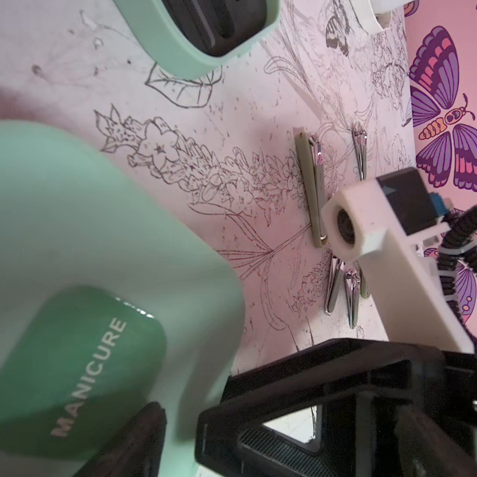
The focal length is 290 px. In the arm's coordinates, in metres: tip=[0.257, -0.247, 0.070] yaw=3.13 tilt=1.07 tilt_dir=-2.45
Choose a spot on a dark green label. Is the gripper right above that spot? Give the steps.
Dark green label: pixel (72, 385)
Where the gripper would land: (253, 412)
Offset right in the image: about -0.047 m
Offset up in the image: about 0.014 m
Image right, in the arm's axes = (cos(yaw), sin(yaw)) = (cos(3.13), sin(3.13)) = (-1.000, 0.012)
Image up, in the arm's axes = (-sin(yaw), cos(yaw)) = (-0.012, -1.000)
Move = offset right * image right + offset up * image up = -0.047 * (-1.000, 0.012) + 0.014 * (-0.012, -1.000) = (0.047, -0.015) m
Goal = tip + move = (0.257, -0.247) + (0.047, -0.015) = (0.304, -0.262) m
Distance to move = sqrt(0.047^2 + (-0.015)^2) = 0.049 m
Lined up (within 0.02 m)? 0.049 >= 0.02, so no
